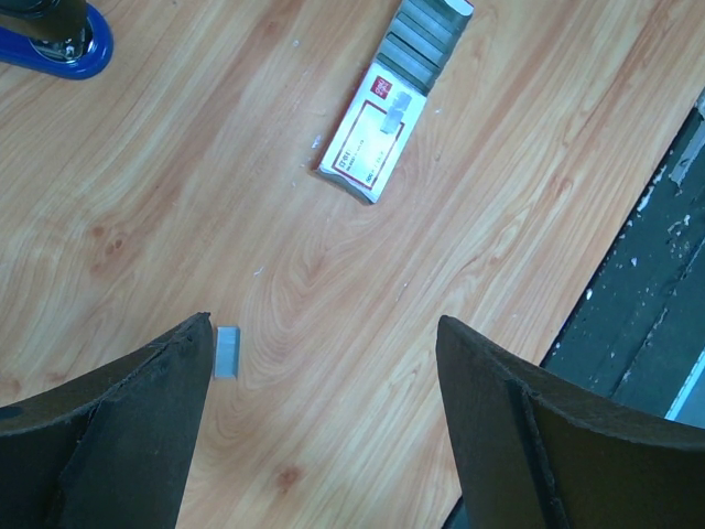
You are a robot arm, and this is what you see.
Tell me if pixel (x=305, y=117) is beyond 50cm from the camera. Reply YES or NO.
NO.
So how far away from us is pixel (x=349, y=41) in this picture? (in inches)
10.6in.
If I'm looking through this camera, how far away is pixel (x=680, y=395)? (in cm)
37.1cm.
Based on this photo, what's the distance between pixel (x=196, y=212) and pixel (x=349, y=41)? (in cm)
12.9cm.
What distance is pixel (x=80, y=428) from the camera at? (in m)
0.066m.
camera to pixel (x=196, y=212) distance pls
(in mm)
251mm.
